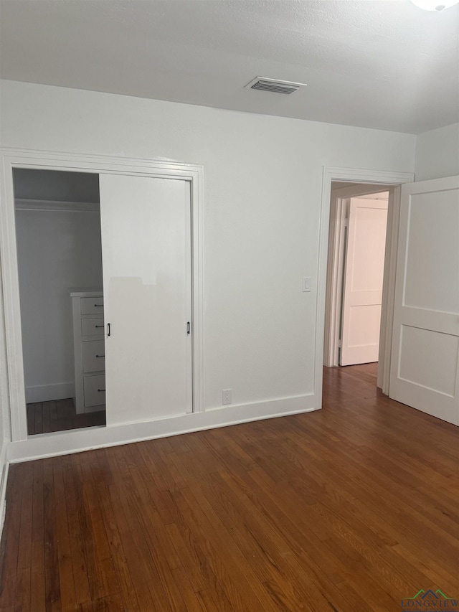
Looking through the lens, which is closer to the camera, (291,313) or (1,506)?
(1,506)

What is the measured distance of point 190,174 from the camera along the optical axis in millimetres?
3291

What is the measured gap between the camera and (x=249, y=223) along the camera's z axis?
3.55m

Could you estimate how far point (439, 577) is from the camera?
77.2 inches

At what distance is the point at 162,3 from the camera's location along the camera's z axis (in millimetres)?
1876

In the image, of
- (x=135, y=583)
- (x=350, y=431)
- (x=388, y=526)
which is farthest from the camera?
(x=350, y=431)

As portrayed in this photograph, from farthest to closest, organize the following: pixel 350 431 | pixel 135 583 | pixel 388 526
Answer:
pixel 350 431, pixel 388 526, pixel 135 583

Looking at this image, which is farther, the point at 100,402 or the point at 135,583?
the point at 100,402

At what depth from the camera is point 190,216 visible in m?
3.36

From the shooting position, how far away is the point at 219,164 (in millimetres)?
3375

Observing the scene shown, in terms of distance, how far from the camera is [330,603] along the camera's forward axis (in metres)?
1.82

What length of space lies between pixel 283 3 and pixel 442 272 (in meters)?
2.70

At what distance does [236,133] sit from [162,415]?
2.33 metres

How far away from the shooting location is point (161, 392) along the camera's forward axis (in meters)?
3.44

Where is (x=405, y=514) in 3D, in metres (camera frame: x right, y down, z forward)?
(1.01, 1.19, 2.44)

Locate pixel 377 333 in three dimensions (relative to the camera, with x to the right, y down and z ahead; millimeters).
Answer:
(1984, 365, 5727)

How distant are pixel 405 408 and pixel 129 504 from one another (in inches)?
108

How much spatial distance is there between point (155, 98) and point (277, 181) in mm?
1153

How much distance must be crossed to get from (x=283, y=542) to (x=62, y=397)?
121 inches

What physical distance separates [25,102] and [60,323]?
91.4 inches

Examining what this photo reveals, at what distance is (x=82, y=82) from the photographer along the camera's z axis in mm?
2787

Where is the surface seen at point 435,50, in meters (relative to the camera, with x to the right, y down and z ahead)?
(1.11, -1.37, 2.30)

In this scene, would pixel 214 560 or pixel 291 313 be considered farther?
pixel 291 313
